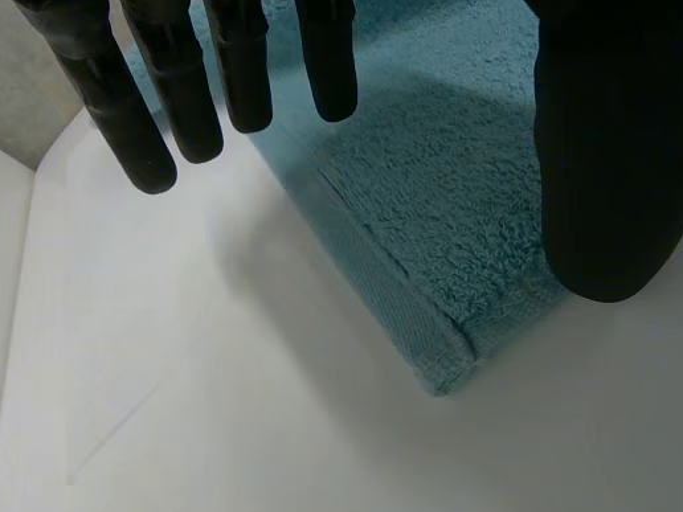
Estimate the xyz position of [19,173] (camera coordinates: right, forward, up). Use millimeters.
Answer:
(-363, 572, 93)

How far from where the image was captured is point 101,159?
1.401 feet

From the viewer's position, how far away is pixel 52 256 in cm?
38.4

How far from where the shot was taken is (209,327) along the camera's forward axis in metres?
0.194

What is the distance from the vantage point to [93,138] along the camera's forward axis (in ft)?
1.602

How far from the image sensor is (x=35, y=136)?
61.1cm

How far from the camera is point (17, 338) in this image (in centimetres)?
34.5

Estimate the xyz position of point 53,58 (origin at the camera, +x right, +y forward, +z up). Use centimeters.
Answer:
(-33.0, 58.3, 22.6)

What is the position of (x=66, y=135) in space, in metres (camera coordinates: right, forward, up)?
(-0.317, 0.589, 0.139)

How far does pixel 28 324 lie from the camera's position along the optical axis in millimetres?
343

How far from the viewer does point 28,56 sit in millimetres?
572

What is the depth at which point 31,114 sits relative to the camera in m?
0.599
